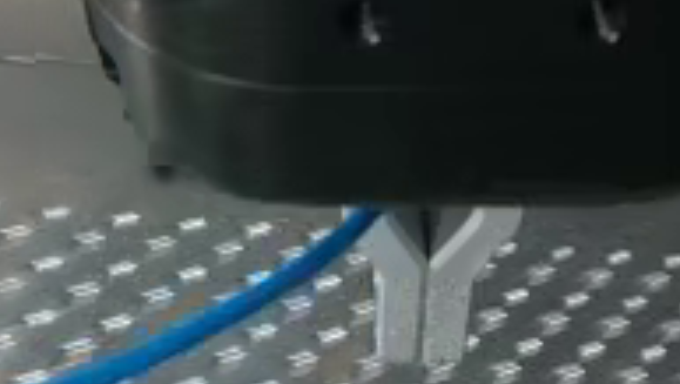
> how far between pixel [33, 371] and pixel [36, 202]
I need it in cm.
Close to 6.3 centimeters.
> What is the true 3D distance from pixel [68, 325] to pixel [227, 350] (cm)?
I get 4.3 centimeters.
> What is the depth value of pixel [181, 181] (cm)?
Approximately 33.3 centimeters.
